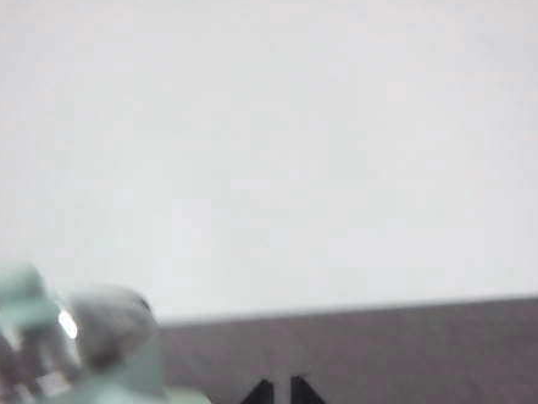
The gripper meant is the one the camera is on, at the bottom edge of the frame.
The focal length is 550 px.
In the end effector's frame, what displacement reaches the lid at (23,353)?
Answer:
14.6 centimeters to the left, then 8.8 centimeters down, then 17.1 centimeters forward
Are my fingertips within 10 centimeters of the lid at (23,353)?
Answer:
no
